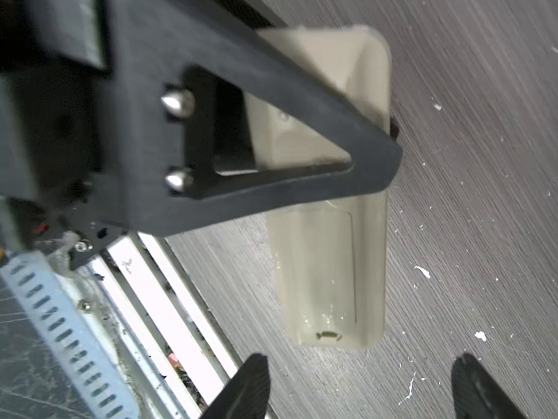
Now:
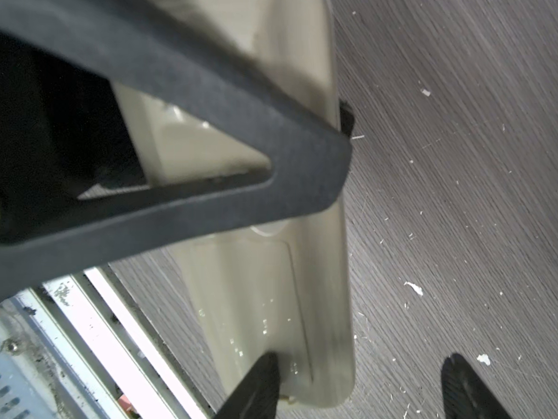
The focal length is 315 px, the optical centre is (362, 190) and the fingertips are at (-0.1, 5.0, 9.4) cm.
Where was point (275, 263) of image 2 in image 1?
[340, 228]
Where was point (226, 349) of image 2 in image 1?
[297, 294]
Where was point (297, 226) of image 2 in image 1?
[358, 202]
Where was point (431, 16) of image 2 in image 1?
[444, 44]
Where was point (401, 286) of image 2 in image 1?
[411, 269]
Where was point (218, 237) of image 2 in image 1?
[303, 207]
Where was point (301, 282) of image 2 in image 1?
[357, 245]
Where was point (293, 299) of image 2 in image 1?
[350, 258]
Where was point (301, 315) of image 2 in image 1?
[354, 272]
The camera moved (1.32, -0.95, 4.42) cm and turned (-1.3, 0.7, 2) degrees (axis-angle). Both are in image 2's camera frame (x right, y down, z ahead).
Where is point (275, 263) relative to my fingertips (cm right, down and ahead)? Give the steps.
In image 1: (340, 228)
Lens distortion: small
Without the rotation = (340, 228) rotated by (1.3, -0.7, -2) degrees = (337, 222)
Shift in x = 337 - 275 = 62 px
Pixels from centre = 337 - 362 = -25 px
Depth = (focal length * move right - pixels from centre * move ahead) / shift = (315 * 1.32 - (-25) * 4.42) / 62 = (415.8 - (-110.5)) / 62 = 526.3 / 62 = 8.5 cm
Right of the camera: about -2.3 cm
Down from the camera: about 1.8 cm
Offset = (right, down, depth) - fingertips = (-2.3, 1.8, 8.5) - (-0.1, 5.0, 9.4) = (-2.2, -3.2, -0.9) cm
If I closed now, would that point be between the fingertips? no
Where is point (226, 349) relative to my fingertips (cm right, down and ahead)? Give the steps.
In image 1: (297, 294)
Lens distortion: small
Without the rotation = (297, 294) rotated by (1.3, -0.7, -2) degrees = (297, 289)
Shift in x = 297 - 226 = 71 px
Pixels from centre = 297 - 362 = -65 px
Depth = (focal length * move right - pixels from centre * move ahead) / shift = (315 * 1.32 - (-65) * 4.42) / 71 = (415.8 - (-287.3)) / 71 = 703.1 / 71 = 9.9 cm
Right of the camera: about -4.3 cm
Down from the camera: about 4.7 cm
Offset = (right, down, depth) - fingertips = (-4.3, 4.7, 9.9) - (-0.1, 5.0, 9.4) = (-4.2, -0.3, 0.5) cm
If I closed now, would that point be between the fingertips? maybe
